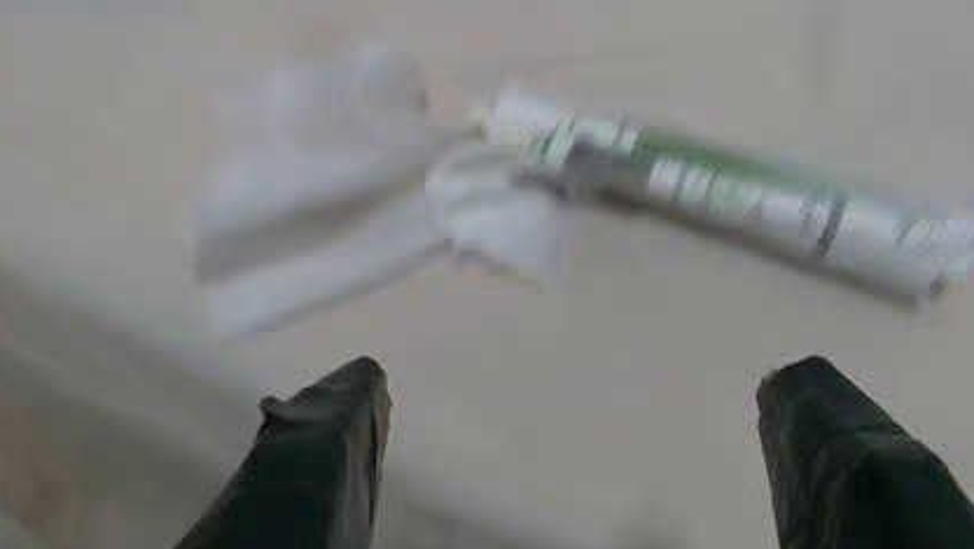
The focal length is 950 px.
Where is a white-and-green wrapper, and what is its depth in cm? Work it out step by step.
Location: (898, 246)
Edges: (487, 132), (972, 265)
Apparent span = √((972 - 487)² + (265 - 132)²) = 503 px
Actual span ≈ 14.4 cm
Depth = focal length · actual span / apparent span = 950 · 14.4 / 503 = 27.2 cm
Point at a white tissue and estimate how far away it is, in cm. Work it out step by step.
Location: (344, 188)
Edges: (197, 208), (507, 151)
Apparent span = √((507 - 197)² + (208 - 151)²) = 315 px
Actual span ≈ 9.7 cm
Depth = focal length · actual span / apparent span = 950 · 9.7 / 315 = 29.3 cm
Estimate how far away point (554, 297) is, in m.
0.269
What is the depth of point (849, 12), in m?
0.317
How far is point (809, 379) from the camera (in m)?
0.101
